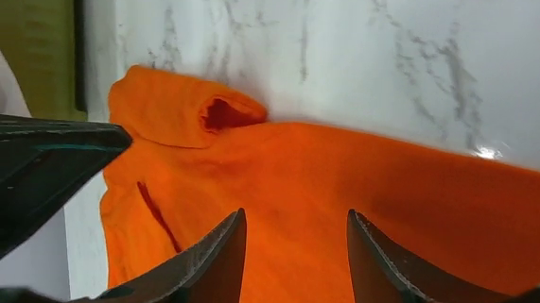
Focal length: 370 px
From the fingertips, the distance to the orange cloth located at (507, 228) comes to 0.07 m.
